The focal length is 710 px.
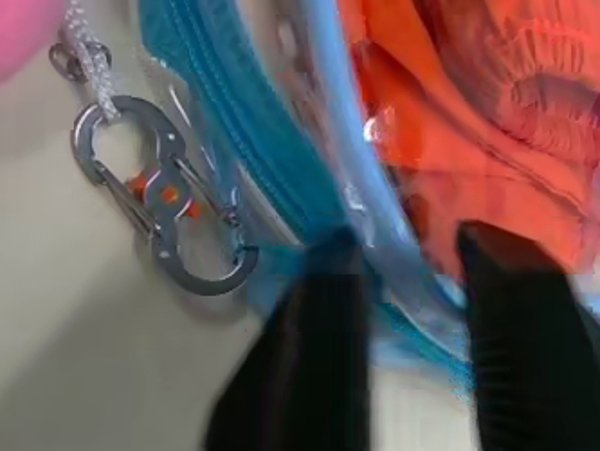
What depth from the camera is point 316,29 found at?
10.4 cm

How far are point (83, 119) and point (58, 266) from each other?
0.024 meters

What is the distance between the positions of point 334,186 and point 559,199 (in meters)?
0.052

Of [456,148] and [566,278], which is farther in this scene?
[456,148]

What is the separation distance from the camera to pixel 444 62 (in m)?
0.123

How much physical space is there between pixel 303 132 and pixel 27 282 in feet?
0.147

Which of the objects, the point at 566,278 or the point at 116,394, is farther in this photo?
the point at 116,394

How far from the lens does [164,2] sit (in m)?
0.120

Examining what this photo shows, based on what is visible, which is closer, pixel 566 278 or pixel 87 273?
pixel 566 278

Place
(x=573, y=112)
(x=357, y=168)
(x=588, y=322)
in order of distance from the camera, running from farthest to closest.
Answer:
1. (x=573, y=112)
2. (x=357, y=168)
3. (x=588, y=322)

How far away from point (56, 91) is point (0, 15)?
15 millimetres

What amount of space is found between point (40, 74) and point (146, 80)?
0.017 m

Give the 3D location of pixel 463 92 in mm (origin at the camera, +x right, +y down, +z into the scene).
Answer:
(29, -23, 123)

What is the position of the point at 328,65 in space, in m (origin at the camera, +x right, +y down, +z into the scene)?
(0.004, -0.023, 0.103)

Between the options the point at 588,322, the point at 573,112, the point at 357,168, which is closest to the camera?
the point at 588,322

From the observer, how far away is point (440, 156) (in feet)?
0.393

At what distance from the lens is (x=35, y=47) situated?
10.8 cm

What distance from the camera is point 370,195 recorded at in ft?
0.332

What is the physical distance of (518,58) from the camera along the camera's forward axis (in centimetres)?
12.3

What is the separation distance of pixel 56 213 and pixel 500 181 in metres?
0.074

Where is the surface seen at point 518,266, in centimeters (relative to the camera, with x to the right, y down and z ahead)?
(2.5, 0.5, 8.0)

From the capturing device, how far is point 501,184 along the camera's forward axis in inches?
4.97

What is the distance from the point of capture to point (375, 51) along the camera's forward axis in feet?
0.391
